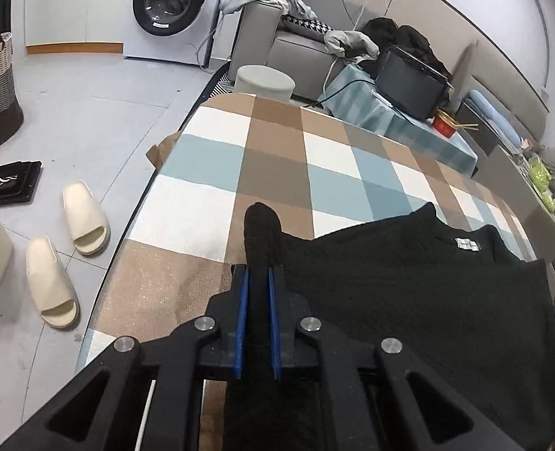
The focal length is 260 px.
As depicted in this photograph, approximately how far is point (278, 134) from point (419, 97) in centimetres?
85.0

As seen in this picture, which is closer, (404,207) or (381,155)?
(404,207)

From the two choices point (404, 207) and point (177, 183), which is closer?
point (177, 183)

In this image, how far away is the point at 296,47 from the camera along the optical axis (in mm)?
1234

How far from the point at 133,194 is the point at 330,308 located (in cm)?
81.2

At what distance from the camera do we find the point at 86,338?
0.111 metres

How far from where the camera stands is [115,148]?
0.880 m

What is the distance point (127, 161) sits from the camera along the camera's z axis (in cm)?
85.9

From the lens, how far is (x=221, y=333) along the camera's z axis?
77mm

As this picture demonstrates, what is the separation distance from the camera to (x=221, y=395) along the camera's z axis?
121mm

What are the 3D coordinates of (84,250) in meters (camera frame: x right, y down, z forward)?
(-0.520, 0.078, 0.573)

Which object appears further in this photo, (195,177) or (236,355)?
(195,177)

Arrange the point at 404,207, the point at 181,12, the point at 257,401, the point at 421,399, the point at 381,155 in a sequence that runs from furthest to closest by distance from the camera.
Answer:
1. the point at 181,12
2. the point at 381,155
3. the point at 404,207
4. the point at 257,401
5. the point at 421,399

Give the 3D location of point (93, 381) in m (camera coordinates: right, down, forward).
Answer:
(-0.047, 0.043, 0.048)

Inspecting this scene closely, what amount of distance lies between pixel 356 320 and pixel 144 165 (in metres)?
0.937

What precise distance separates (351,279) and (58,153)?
45.04 inches

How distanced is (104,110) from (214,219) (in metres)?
1.268

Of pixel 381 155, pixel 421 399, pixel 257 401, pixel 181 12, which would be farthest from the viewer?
pixel 181 12

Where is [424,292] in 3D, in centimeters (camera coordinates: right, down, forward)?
(11.6, 5.4, 18.0)

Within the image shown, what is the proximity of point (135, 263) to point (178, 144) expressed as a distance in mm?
135

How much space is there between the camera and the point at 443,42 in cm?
178.9

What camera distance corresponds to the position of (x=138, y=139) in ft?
3.099

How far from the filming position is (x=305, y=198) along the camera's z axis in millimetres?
242
